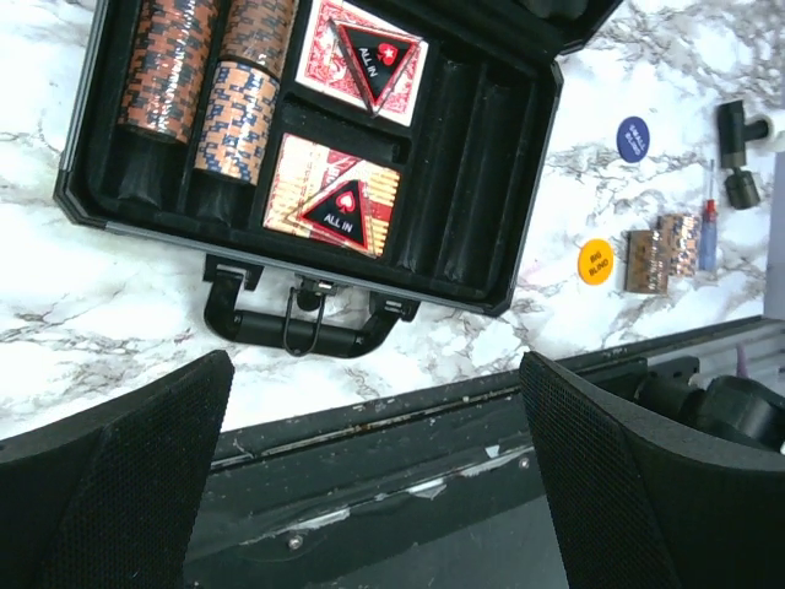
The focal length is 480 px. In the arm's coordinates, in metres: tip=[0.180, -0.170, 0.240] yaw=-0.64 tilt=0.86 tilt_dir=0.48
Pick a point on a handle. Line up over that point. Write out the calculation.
Handle: pixel (298, 336)
Where the gripper would land: (247, 293)
Gap right in the picture: about 0.032 m
Gap up in the picture: about -0.032 m
Picture right, in the arm's axes = (cos(yaw), sin(yaw)) = (cos(-0.64), sin(-0.64)) = (0.802, -0.597)
Picture up, in the arm's axes = (-sin(yaw), cos(yaw)) = (0.597, 0.802)
Move = gap right * picture right + gap up * picture up = 0.032 * (0.802, -0.597) + (-0.032) * (0.597, 0.802) = (0.007, -0.045) m
Target = tip + move = (0.180, -0.170) + (0.007, -0.045) = (0.187, -0.215) m
Length of the move = sqrt(0.007^2 + (-0.045)^2) = 0.046 m
Lined up before moving (within 0.02 m)? 0.046 >= 0.02, so no
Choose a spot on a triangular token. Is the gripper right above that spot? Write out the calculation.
Triangular token: pixel (377, 55)
Where the gripper would land: (247, 293)
Gap right in the picture: about 0.089 m
Gap up in the picture: about 0.167 m
Picture right, in the arm's axes = (cos(yaw), sin(yaw)) = (cos(-0.64), sin(-0.64)) = (0.802, -0.597)
Picture up, in the arm's axes = (-sin(yaw), cos(yaw)) = (0.597, 0.802)
Move = gap right * picture right + gap up * picture up = 0.089 * (0.802, -0.597) + 0.167 * (0.597, 0.802) = (0.171, 0.081) m
Target = tip + move = (0.180, -0.170) + (0.171, 0.081) = (0.351, -0.089) m
Length of the move = sqrt(0.171^2 + 0.081^2) = 0.189 m
Lined up (within 0.02 m)? 0.189 >= 0.02, so no
